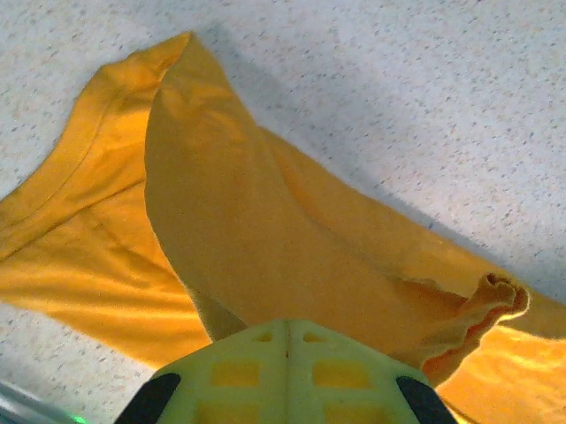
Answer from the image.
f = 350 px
Pixel (417, 153) vs pixel (259, 181), which is nearer the lens?
1) pixel (417, 153) 2) pixel (259, 181)
-> 2)
Pixel (179, 384) vs pixel (311, 121), which is nearer the lens?
1) pixel (179, 384) 2) pixel (311, 121)
-> 1)
Tell me the distance between the camera and pixel (107, 411).
1) 272 mm 2) 514 mm 3) 144 mm 4) 972 mm
-> 1)
